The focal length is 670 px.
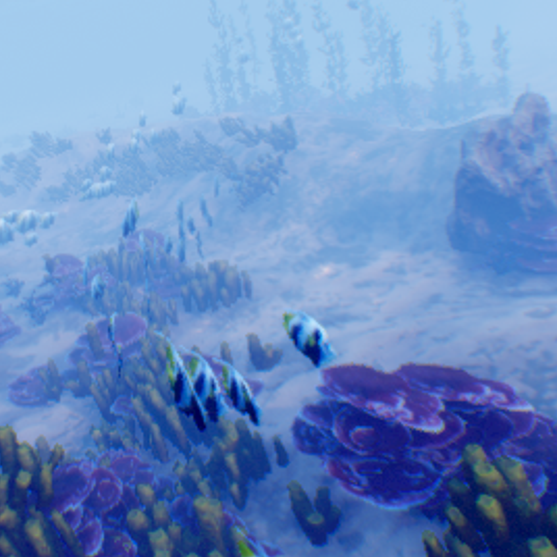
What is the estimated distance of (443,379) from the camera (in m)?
6.21

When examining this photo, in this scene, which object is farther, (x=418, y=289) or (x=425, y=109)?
(x=425, y=109)

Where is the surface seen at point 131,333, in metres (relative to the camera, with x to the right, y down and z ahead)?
(-2.38, 0.85, 10.72)

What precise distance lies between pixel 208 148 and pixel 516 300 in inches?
458

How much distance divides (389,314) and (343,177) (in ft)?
22.9

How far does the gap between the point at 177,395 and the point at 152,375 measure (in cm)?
450

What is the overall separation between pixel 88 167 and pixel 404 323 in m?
15.2

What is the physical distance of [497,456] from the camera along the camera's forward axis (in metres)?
6.31

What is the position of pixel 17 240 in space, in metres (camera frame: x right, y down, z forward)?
(-8.03, -1.13, 19.48)

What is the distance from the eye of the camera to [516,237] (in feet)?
43.4

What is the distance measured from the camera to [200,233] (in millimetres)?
17662

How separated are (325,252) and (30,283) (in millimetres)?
7036

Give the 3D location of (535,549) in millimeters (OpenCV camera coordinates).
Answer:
(1410, 1518, 4712)

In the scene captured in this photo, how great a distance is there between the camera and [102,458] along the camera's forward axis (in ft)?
24.8

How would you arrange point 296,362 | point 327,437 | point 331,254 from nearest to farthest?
point 327,437
point 296,362
point 331,254

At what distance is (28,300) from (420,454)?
34.0 feet

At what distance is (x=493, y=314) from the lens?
384 inches

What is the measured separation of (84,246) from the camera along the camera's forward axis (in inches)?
710

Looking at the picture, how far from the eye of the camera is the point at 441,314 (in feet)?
34.6

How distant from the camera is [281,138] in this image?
19.3 metres

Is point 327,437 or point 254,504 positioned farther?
point 254,504

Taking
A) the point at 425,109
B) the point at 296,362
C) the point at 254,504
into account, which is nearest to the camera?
the point at 254,504
